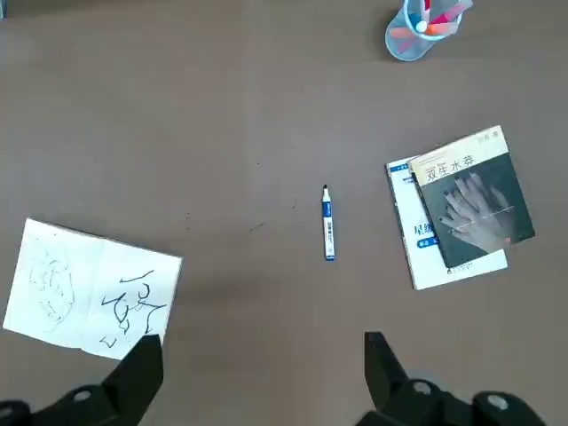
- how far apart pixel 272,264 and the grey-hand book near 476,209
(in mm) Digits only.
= 374
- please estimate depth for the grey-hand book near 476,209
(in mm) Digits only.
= 601
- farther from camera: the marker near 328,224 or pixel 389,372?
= marker near 328,224
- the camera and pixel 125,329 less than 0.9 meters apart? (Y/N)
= Y
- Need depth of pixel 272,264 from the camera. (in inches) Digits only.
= 24.8
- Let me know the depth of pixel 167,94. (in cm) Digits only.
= 60.9
